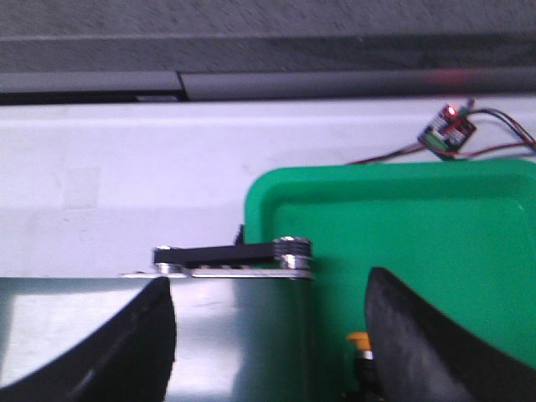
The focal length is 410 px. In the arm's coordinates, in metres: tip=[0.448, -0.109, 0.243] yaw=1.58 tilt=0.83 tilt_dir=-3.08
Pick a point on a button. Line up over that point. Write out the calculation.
Button: at (359, 342)
Where the gripper would land: (291, 355)
Error right in the image: about 0.049 m
Error up in the image: about 0.012 m
Image right, in the arm's axes = (cos(yaw), sin(yaw)) = (cos(1.58), sin(1.58)) = (-0.009, 1.000)
Image up, in the arm's axes = (-sin(yaw), cos(yaw)) = (-1.000, -0.009)
Move = error right * image right + error up * image up = 0.049 * (-0.009, 1.000) + 0.012 * (-1.000, -0.009) = (-0.012, 0.049) m
New position = tip + move = (0.448, -0.109) + (-0.012, 0.049) = (0.436, -0.060) m
Length of the move = sqrt((-0.012)^2 + 0.049^2) = 0.050 m
Already lined up (within 0.02 m)? 0.050 >= 0.02, so no
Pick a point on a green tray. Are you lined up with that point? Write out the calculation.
Green tray: at (402, 226)
Where the gripper would land: (291, 355)
Error right in the image: about 0.100 m
Error up in the image: about 0.105 m
Image right, in the arm's axes = (cos(yaw), sin(yaw)) = (cos(1.58), sin(1.58)) = (-0.009, 1.000)
Image up, in the arm's axes = (-sin(yaw), cos(yaw)) = (-1.000, -0.009)
Move = error right * image right + error up * image up = 0.100 * (-0.009, 1.000) + 0.105 * (-1.000, -0.009) = (-0.106, 0.099) m
New position = tip + move = (0.448, -0.109) + (-0.106, 0.099) = (0.342, -0.010) m
Length of the move = sqrt((-0.106)^2 + 0.099^2) = 0.145 m
Lined up (within 0.02 m)? 0.145 >= 0.02, so no
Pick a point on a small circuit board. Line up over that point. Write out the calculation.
Small circuit board: at (448, 130)
Where the gripper would land: (291, 355)
Error right in the image: about 0.155 m
Error up in the image: about 0.195 m
Image right, in the arm's axes = (cos(yaw), sin(yaw)) = (cos(1.58), sin(1.58)) = (-0.009, 1.000)
Image up, in the arm's axes = (-sin(yaw), cos(yaw)) = (-1.000, -0.009)
Move = error right * image right + error up * image up = 0.155 * (-0.009, 1.000) + 0.195 * (-1.000, -0.009) = (-0.196, 0.153) m
New position = tip + move = (0.448, -0.109) + (-0.196, 0.153) = (0.252, 0.044) m
Length of the move = sqrt((-0.196)^2 + 0.153^2) = 0.249 m
Already lined up (within 0.02 m)? 0.249 >= 0.02, so no
